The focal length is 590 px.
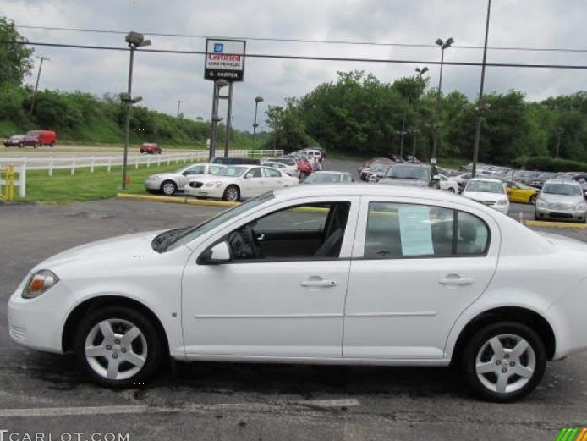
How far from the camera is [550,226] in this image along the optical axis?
758 inches

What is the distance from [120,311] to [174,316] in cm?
40

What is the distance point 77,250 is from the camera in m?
4.89

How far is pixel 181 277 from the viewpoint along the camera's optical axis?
426 centimetres

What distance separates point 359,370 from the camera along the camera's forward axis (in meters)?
5.05

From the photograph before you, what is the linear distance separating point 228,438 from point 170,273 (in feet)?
4.04

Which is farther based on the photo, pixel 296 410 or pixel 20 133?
pixel 20 133

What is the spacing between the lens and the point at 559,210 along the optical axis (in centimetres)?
2028

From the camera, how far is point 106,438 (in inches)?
145

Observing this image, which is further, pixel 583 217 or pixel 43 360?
pixel 583 217

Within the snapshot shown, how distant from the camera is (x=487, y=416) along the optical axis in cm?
416

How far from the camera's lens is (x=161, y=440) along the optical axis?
3.66 meters

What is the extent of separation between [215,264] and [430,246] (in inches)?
63.2

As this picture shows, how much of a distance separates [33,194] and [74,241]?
908 centimetres

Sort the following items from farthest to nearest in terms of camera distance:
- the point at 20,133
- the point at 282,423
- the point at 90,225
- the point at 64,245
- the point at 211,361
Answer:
the point at 20,133 > the point at 90,225 > the point at 64,245 > the point at 211,361 > the point at 282,423

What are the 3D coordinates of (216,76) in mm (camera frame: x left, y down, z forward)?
(4796, -8920, 36419)

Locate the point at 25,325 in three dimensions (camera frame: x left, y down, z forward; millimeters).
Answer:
(1984, 777, 4401)

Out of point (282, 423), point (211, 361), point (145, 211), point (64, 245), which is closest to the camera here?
point (282, 423)

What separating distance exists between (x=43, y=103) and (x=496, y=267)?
249 feet

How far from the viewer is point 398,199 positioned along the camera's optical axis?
4469mm

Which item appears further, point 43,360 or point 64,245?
point 64,245

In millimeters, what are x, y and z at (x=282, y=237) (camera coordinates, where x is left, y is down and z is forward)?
(105, 155, 5415)

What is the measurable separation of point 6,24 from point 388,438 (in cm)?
9033
